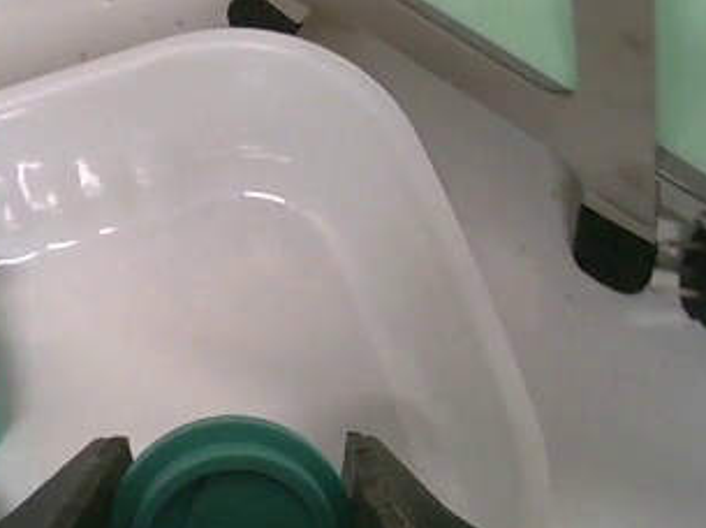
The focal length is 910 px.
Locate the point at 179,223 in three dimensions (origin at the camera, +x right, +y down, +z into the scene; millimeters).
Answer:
(-53, -12, 273)

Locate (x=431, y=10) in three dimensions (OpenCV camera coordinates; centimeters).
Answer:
(1.9, -6.5, 24.7)

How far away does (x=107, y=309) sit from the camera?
0.865ft

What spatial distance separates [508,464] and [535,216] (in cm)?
10.1

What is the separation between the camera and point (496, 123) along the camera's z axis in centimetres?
29.1

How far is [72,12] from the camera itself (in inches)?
12.01

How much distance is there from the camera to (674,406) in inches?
10.26

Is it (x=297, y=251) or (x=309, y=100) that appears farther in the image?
(x=297, y=251)

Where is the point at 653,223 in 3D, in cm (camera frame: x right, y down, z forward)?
(7.8, -1.0, 25.3)

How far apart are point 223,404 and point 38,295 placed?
0.215 feet

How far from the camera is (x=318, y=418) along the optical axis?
25.5 centimetres

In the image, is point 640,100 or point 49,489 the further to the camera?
point 640,100

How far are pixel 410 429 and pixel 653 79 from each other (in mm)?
107

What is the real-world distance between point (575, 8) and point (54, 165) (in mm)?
135

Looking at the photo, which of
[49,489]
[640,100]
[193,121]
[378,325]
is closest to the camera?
[49,489]

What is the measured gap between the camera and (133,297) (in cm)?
26.5

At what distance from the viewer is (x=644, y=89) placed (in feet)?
0.72

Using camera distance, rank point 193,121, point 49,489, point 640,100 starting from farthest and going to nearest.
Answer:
point 193,121, point 640,100, point 49,489

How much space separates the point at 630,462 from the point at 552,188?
8.3 cm

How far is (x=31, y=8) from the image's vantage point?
306 millimetres

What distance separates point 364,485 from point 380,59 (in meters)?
0.20

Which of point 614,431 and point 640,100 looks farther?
point 614,431

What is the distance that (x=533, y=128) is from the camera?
25.5 cm
